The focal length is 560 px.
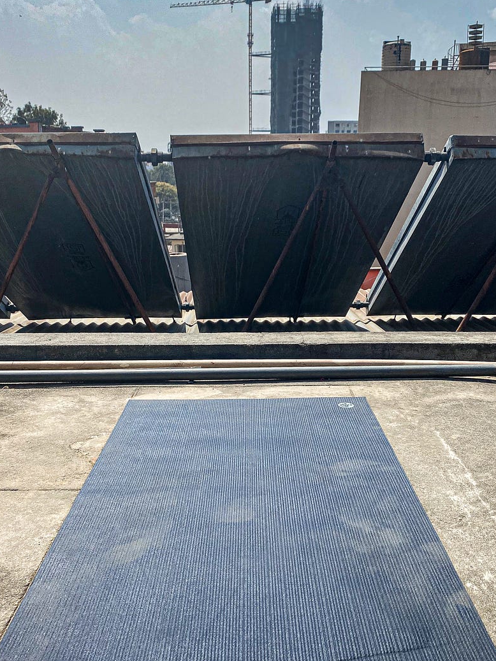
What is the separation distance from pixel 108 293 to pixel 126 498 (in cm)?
529

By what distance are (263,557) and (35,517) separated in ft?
4.17

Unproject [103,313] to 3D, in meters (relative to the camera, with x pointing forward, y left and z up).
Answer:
(8.37, 2.15, 0.24)

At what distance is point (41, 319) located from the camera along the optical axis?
8.49 m

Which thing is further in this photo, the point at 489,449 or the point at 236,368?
the point at 236,368

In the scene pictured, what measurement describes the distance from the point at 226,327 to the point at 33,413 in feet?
13.1

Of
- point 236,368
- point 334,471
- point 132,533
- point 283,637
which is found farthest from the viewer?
point 236,368

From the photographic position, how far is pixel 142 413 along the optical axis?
4095 mm

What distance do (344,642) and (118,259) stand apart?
603 cm

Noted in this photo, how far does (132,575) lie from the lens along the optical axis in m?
2.46

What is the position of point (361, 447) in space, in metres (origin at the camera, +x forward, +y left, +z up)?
(3.58, -0.73, -0.75)

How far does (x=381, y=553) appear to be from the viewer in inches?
103

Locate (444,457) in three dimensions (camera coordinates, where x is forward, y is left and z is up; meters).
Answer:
(3.63, -1.28, -0.83)

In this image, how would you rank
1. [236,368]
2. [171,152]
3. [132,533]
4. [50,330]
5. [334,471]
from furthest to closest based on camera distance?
[50,330] > [171,152] > [236,368] > [334,471] > [132,533]

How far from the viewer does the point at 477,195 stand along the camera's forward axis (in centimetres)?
667

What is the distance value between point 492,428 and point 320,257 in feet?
12.6

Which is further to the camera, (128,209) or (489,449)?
(128,209)

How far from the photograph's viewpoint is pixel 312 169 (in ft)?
21.2

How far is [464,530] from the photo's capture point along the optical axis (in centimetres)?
290

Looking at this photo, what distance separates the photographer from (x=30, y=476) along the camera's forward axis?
3.38 metres

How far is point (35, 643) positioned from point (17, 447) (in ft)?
5.99

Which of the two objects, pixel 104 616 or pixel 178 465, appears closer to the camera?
pixel 104 616

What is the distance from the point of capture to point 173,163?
20.1ft
